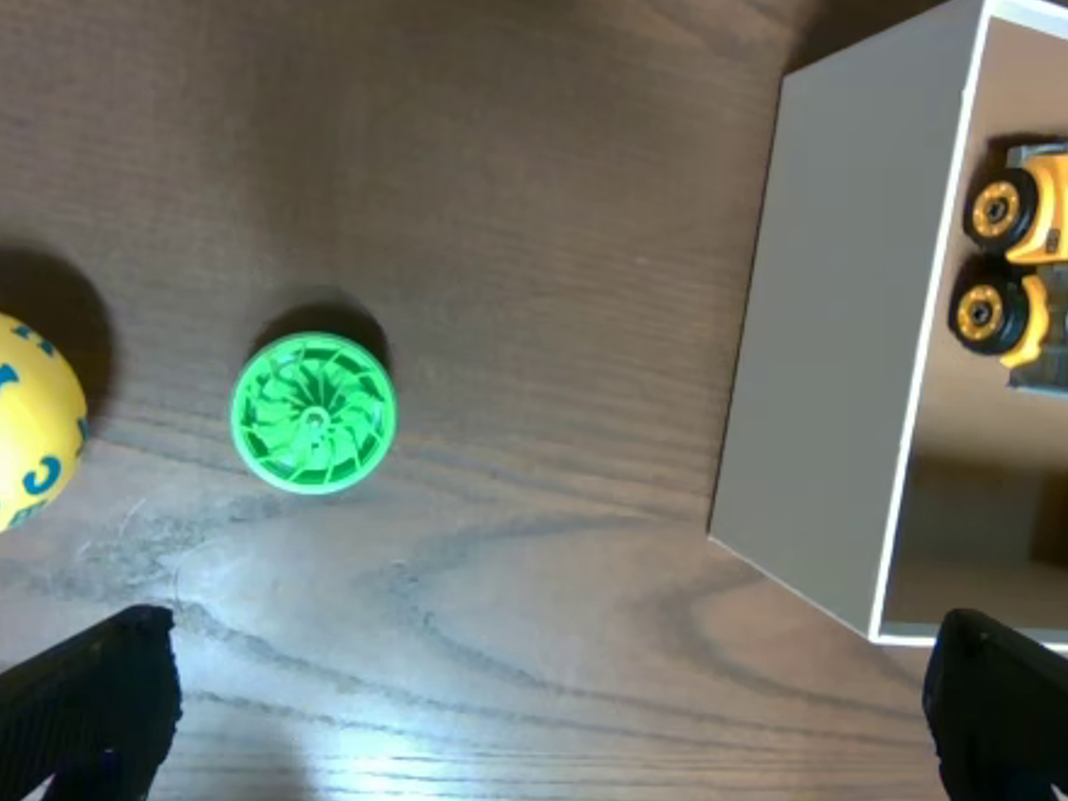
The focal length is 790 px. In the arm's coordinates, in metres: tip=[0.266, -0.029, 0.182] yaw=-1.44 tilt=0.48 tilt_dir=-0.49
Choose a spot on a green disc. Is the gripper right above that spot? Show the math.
Green disc: pixel (310, 412)
Going straight down, the gripper lands at: (387, 440)
Offset right in the image ≈ -0.024 m
Offset up in the image ≈ 0.010 m
Image right, in the arm's axes = (cos(yaw), sin(yaw)) = (cos(-1.44), sin(-1.44)) = (0.130, -0.991)
Image up, in the arm's axes = (-sin(yaw), cos(yaw)) = (0.991, 0.130)
Move = offset right × image right + offset up × image up = -0.024 × (0.130, -0.991) + 0.010 × (0.991, 0.130) = (0.007, 0.025) m
Target = tip + move = (0.266, -0.029) + (0.007, 0.025) = (0.273, -0.004) m
Distance to move = √(0.007² + 0.025²) = 0.026 m
Lined up (within 0.02 m)? 0.026 ≥ 0.02, so no
